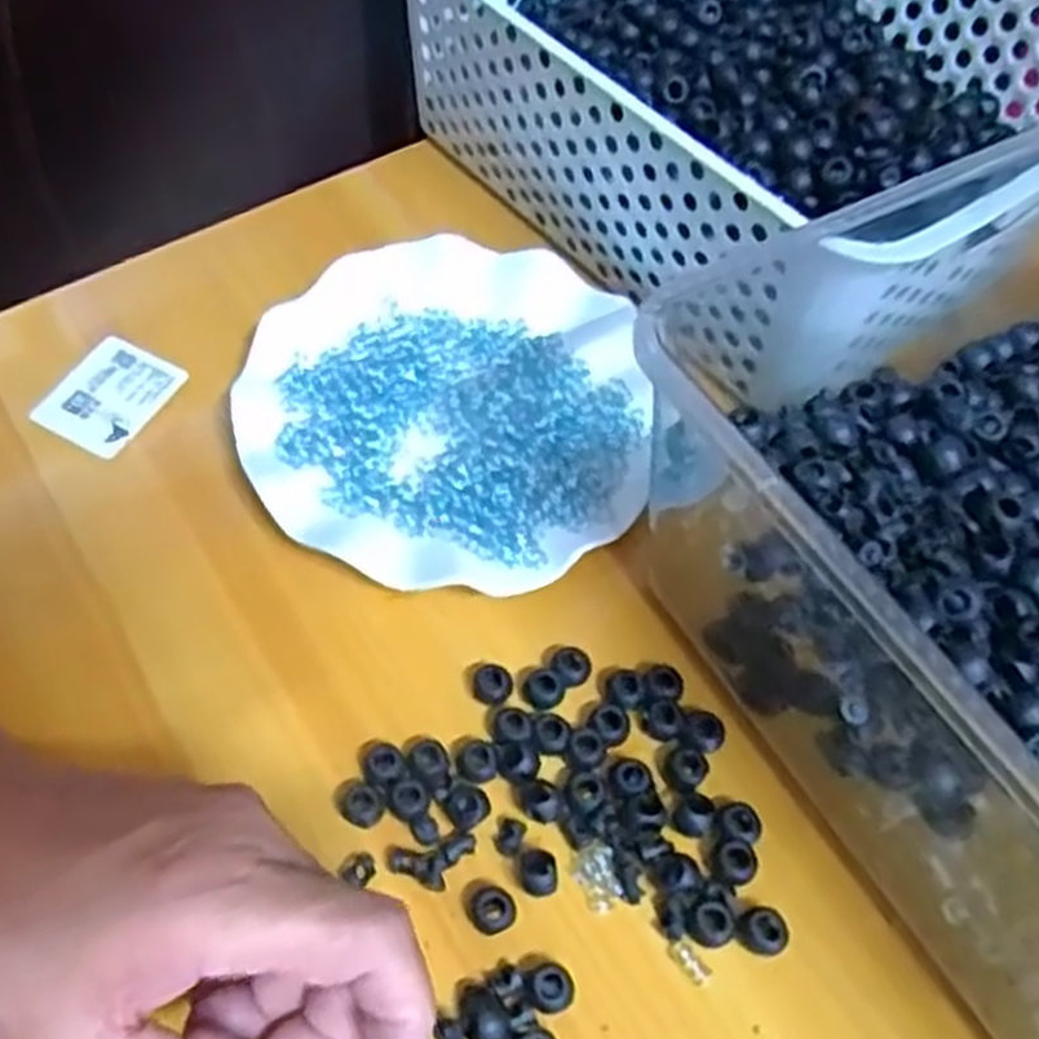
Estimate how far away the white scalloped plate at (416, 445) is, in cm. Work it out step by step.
Endpoints: (228, 415), (651, 415)
True size ≈ 18.7 cm
Size in the image = 651 - 228 = 423 px
Focal length ≈ 1040 px
Depth = focal length * true size / size in the image = 1040 * 18.7 / 423 = 46.0 cm
